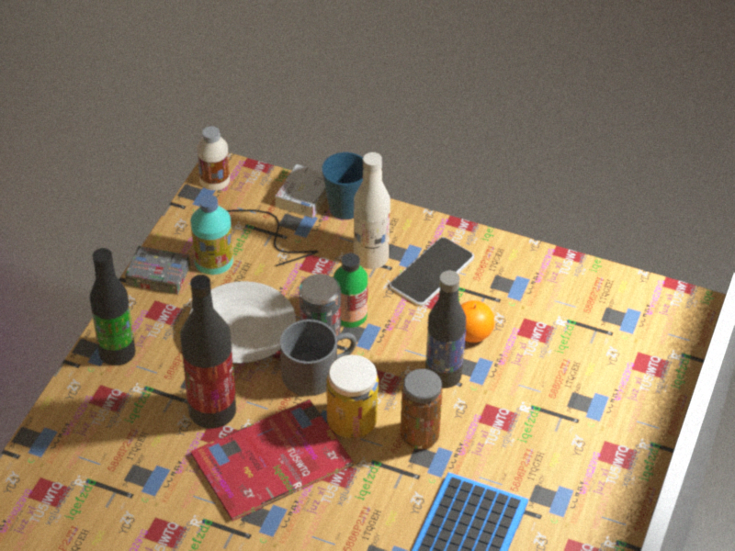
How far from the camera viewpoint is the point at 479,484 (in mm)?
2536

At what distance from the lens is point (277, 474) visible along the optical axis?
2.55 meters

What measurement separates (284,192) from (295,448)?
0.55 m

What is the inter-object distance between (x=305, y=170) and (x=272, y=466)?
2.088 feet

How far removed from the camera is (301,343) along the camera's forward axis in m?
2.70

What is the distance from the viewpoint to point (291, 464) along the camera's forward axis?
2564 mm

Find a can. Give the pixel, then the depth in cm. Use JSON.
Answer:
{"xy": [321, 300], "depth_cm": 264.2}

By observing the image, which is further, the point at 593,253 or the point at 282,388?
the point at 593,253

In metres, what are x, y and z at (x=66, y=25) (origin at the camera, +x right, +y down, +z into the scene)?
(-0.779, -0.649, 4.323)

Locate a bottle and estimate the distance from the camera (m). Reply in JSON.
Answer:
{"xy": [352, 291], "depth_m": 2.699}

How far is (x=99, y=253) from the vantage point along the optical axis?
8.390ft

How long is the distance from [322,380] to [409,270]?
11.76 inches

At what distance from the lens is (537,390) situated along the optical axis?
267.9cm

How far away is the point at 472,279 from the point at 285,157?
1248 millimetres

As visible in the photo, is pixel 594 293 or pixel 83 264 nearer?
pixel 594 293

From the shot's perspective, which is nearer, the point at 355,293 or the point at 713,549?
the point at 355,293

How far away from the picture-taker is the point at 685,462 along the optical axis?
2064 millimetres

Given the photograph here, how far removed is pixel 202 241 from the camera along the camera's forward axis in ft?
9.14

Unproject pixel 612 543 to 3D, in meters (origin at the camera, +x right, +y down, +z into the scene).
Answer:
(0.364, 0.399, 2.484)
